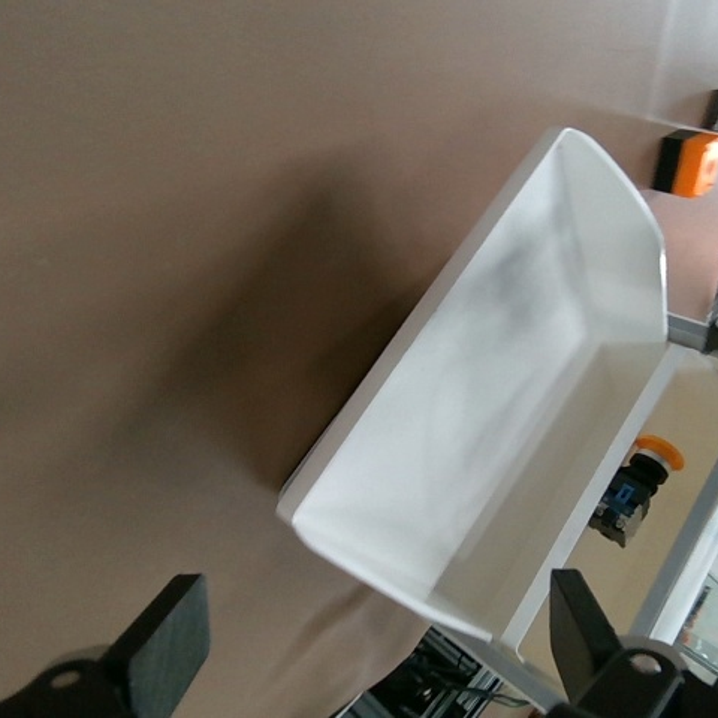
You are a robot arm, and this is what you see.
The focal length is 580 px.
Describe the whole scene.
An open white bin sits at an angle over a plain brown surface, casting a dark shadow to its left. To its right are a button-like part with an orange cap and, higher up, an orange and black object at the edge. Two dark gripper fingers reach in from the bottom, with some wires and metal framing visible between them.
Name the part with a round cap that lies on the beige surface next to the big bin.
An orange-capped push button
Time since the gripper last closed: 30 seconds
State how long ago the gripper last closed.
30 seconds
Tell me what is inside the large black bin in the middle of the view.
The large bin is white, and it looks empty.
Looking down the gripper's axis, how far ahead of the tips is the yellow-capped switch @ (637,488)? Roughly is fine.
~10 inches
